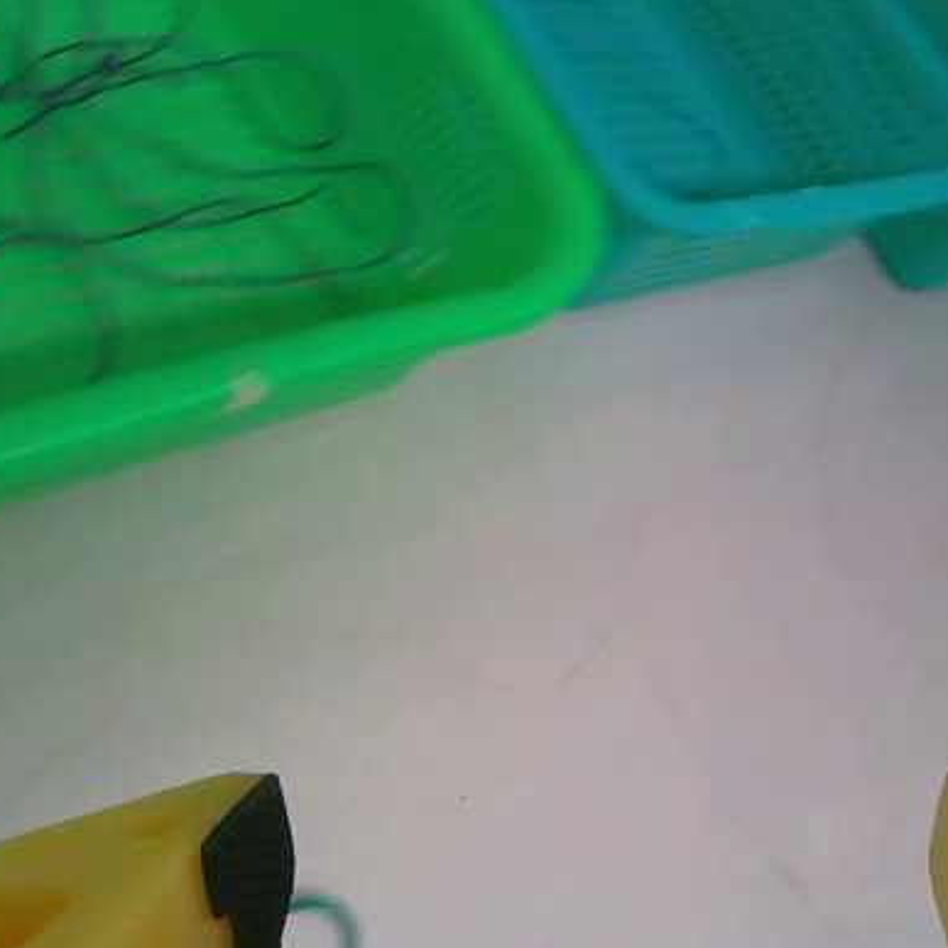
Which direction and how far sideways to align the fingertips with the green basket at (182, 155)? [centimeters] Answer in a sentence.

To line the gripper up with the green basket at (182, 155), it needs to move 16.1 cm to the left.

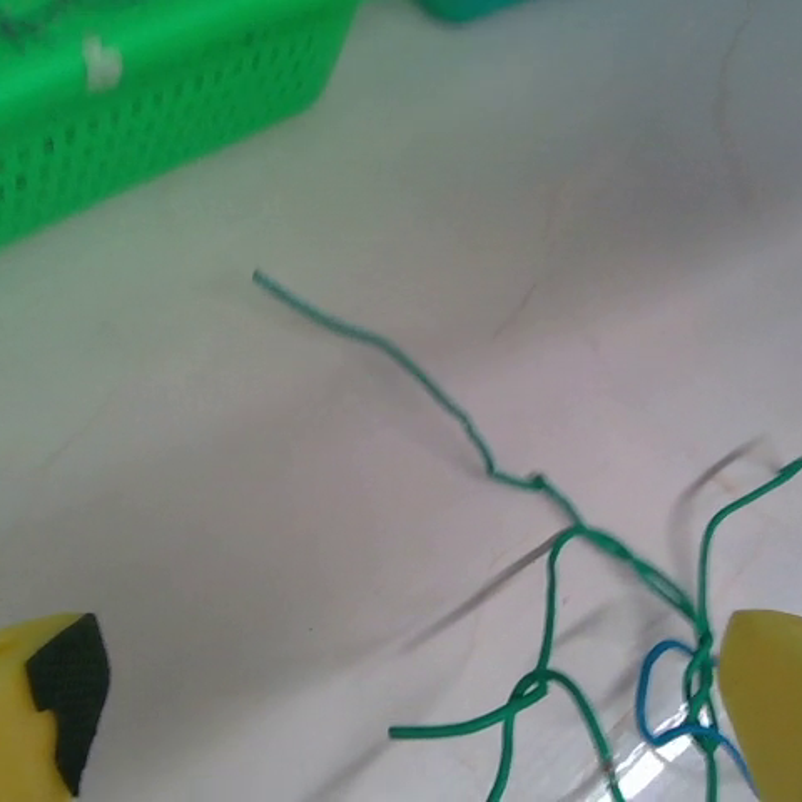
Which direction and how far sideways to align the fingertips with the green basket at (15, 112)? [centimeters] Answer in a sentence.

To line the gripper up with the green basket at (15, 112), it needs to move 9.3 cm to the left.

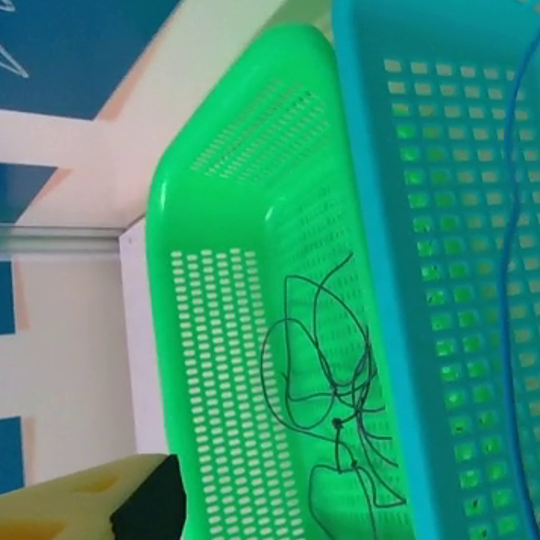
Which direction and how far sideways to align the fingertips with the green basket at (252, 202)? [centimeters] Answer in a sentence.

To line the gripper up with the green basket at (252, 202), it needs to move 8.8 cm to the left.

